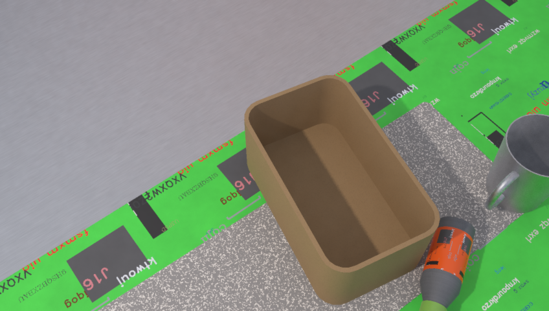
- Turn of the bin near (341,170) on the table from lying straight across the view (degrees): 64°
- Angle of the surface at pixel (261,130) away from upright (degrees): 0°
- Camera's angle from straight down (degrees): 32°
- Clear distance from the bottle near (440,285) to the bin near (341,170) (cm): 0.5 centimetres
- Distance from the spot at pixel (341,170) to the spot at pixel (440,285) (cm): 20.9 centimetres
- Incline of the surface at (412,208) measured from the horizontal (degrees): 90°
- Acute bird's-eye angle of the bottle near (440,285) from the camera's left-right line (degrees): 68°
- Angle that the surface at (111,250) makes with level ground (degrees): 0°
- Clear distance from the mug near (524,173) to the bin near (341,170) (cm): 8.5 centimetres
